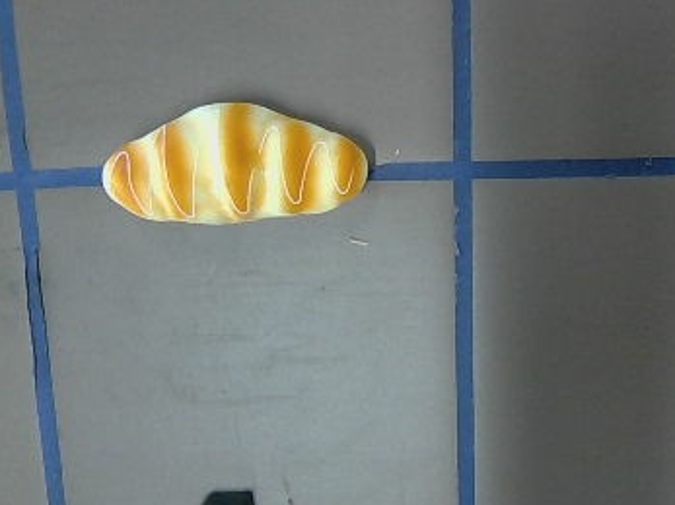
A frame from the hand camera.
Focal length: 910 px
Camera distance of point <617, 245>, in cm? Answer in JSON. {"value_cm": 48.3}
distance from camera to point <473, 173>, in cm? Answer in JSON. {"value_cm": 48.8}
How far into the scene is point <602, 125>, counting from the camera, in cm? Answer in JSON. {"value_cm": 47.4}
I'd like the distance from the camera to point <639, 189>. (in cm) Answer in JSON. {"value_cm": 47.7}
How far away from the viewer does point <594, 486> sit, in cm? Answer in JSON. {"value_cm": 50.7}
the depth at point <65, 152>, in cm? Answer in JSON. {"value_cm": 51.9}
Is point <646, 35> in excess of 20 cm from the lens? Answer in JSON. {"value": true}
